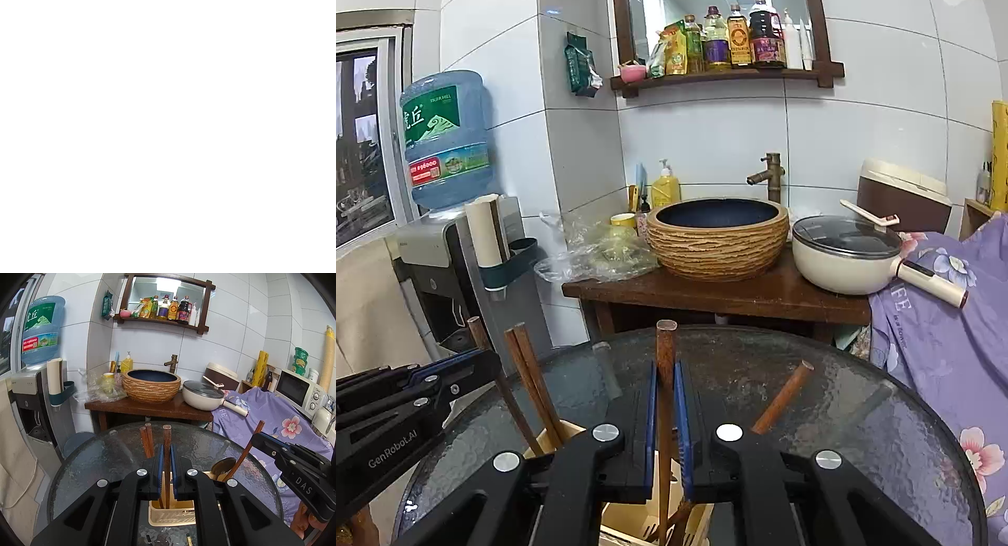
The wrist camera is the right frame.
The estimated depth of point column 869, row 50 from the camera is 0.709 metres.
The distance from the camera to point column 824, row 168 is 0.937 metres.
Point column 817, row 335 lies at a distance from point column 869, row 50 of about 0.915 metres.
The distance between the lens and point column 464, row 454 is 0.346 metres.
